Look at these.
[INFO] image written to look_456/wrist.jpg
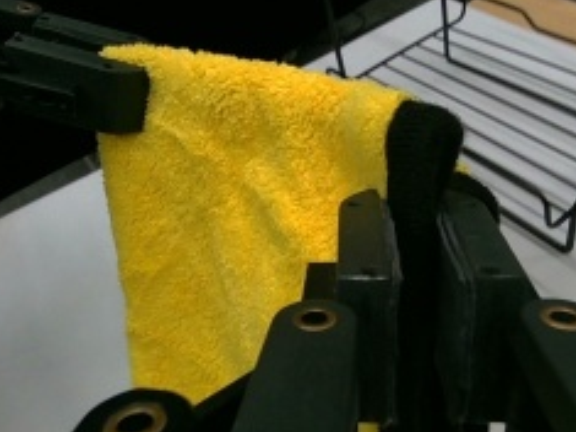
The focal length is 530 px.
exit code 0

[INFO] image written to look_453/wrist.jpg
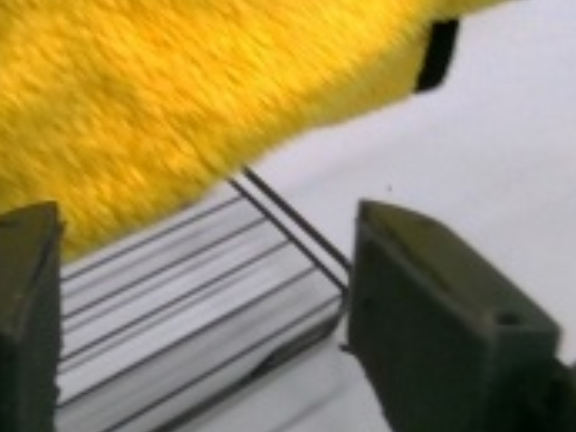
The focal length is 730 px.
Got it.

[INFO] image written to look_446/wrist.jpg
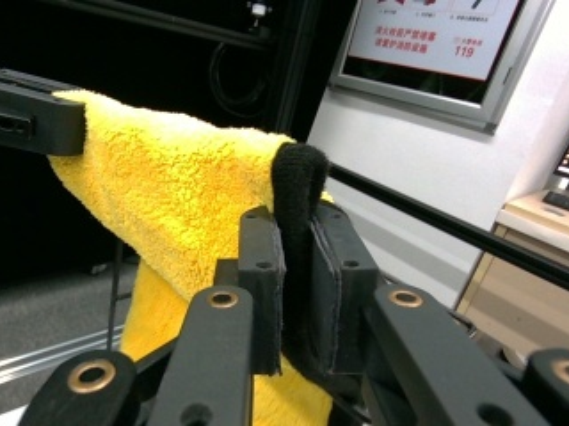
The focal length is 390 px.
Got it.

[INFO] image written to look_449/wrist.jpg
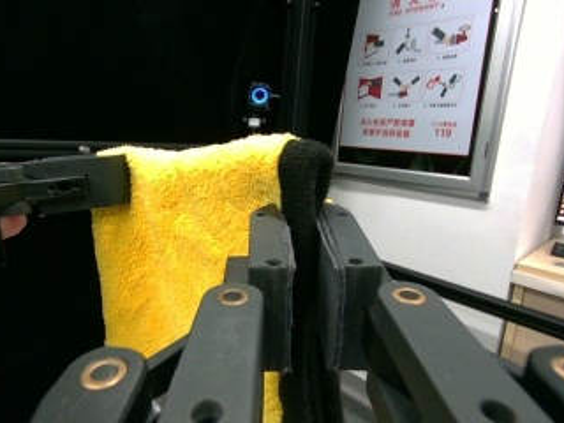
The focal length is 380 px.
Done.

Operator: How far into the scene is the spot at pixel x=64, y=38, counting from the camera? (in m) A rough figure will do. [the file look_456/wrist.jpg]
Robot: Roughly 0.18 m from the viewpoint.
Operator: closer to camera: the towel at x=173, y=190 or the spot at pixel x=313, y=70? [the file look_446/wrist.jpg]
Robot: the towel at x=173, y=190
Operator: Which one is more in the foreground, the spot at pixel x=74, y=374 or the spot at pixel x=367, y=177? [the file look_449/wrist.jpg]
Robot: It looks like the spot at pixel x=74, y=374 is nearer.
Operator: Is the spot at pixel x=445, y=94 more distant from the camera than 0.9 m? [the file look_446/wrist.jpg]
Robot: Yes.
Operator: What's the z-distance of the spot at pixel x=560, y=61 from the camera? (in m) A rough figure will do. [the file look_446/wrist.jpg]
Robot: 1.05 m or so.
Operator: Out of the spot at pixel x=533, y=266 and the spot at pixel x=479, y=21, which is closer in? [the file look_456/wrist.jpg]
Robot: The nearer one is the spot at pixel x=533, y=266.
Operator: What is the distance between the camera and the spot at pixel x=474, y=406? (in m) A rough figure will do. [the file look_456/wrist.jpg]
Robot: Approximately 0.07 m.
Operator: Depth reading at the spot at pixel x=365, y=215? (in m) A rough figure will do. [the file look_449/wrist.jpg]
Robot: Close to 1.53 m.
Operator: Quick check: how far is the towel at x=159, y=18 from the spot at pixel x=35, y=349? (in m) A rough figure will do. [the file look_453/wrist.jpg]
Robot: 0.06 m
